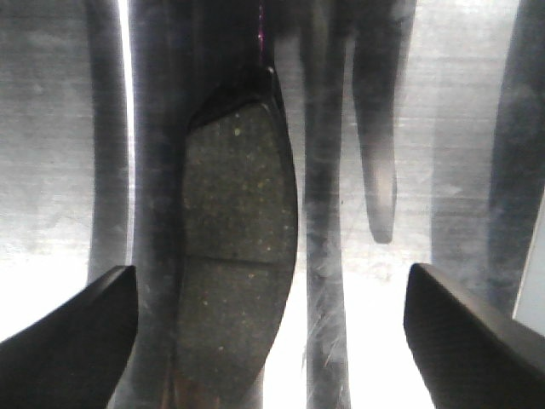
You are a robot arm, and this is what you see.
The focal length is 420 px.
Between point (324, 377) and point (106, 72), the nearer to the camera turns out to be point (106, 72).
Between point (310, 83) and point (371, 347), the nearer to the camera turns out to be point (310, 83).
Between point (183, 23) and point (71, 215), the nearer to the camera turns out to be point (183, 23).
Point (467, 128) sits 13.3 cm from the camera.
